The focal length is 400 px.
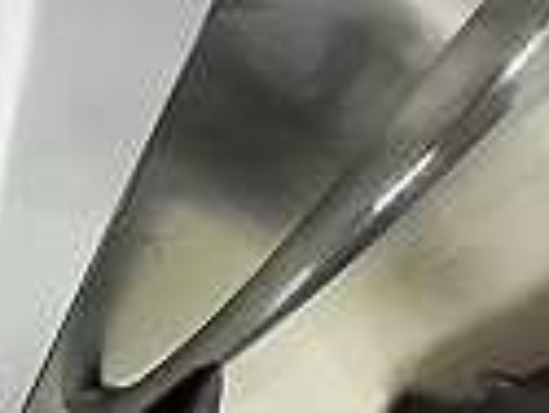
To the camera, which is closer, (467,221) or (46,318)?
(46,318)

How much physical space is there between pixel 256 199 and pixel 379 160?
86mm

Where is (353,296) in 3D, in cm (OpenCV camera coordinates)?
(20.9, 23.8, 103.7)

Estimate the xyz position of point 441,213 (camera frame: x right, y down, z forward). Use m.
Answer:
(0.364, 0.014, 0.844)

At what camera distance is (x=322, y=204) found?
0.416 feet

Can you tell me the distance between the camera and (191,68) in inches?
4.10

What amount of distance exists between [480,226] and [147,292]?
76.7 centimetres

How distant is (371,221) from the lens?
12.1cm

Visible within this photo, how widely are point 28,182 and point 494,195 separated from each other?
83.2cm

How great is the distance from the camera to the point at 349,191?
121mm

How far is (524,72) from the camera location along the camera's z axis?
0.312 ft

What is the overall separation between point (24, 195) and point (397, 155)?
100 mm

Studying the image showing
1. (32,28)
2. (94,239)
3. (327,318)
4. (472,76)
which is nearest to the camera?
(32,28)

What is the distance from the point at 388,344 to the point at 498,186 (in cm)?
47.8

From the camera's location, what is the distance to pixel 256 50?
0.403 feet

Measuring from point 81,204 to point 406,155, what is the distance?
9.5cm

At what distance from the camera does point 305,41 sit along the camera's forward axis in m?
0.14

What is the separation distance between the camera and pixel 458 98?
0.10 m

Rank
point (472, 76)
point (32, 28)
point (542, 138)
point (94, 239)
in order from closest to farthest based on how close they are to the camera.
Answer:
point (32, 28)
point (472, 76)
point (94, 239)
point (542, 138)

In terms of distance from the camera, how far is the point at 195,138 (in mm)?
133

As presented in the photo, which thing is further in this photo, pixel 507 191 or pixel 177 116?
pixel 507 191

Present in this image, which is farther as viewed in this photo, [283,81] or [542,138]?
[542,138]

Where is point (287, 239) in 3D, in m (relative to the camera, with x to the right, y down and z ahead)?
(0.005, 0.011, 0.133)
